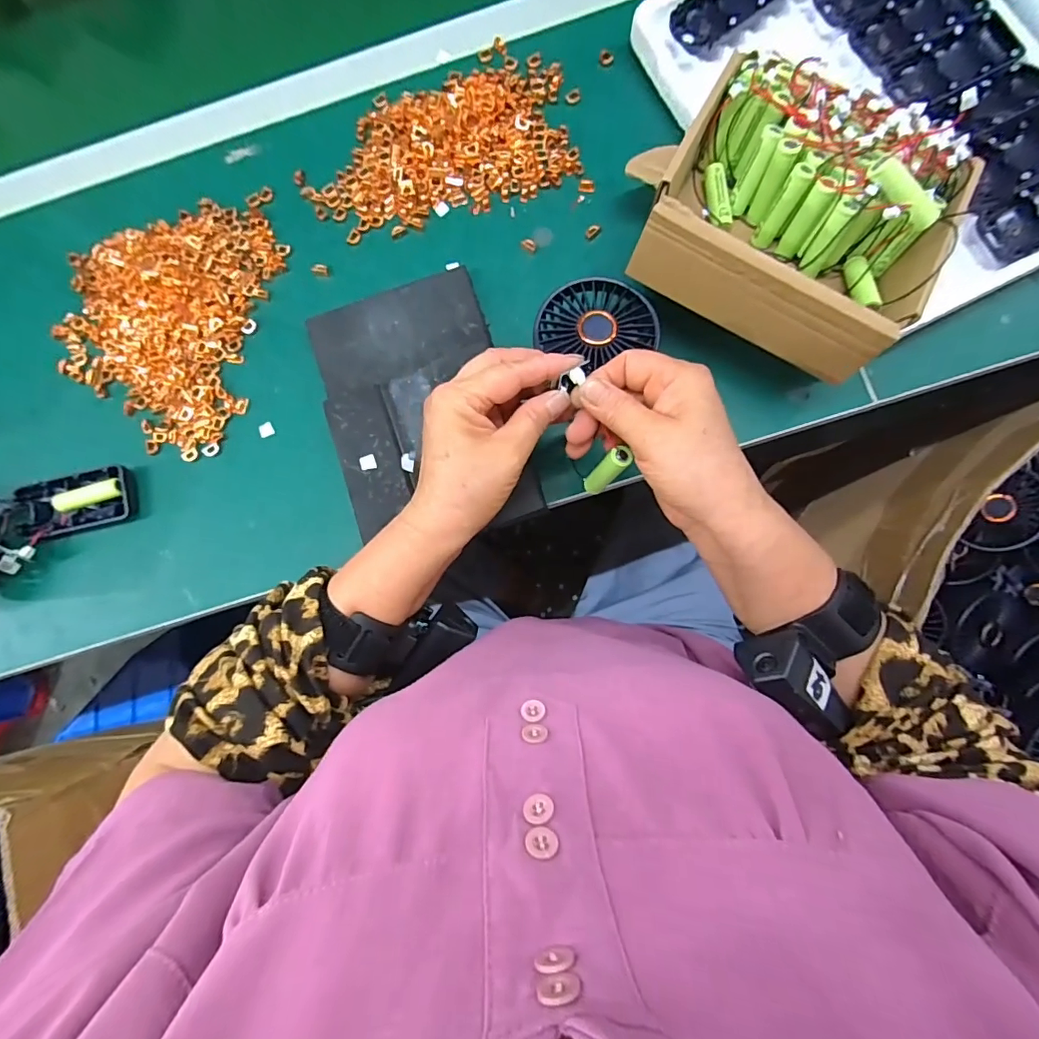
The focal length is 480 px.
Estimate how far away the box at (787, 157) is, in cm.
31.7
